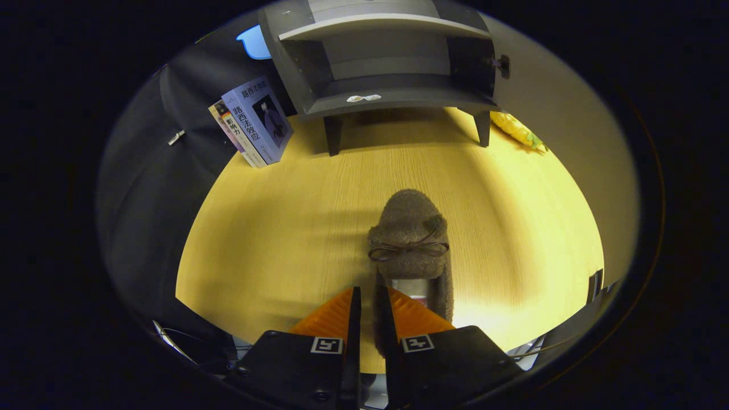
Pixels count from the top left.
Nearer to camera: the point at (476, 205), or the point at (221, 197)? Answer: the point at (476, 205)
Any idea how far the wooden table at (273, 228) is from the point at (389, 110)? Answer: 489mm
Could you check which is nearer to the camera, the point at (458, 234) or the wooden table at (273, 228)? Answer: the point at (458, 234)
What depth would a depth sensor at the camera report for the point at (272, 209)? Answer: 343mm
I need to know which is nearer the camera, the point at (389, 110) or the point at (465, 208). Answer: the point at (465, 208)
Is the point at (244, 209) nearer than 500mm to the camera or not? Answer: yep
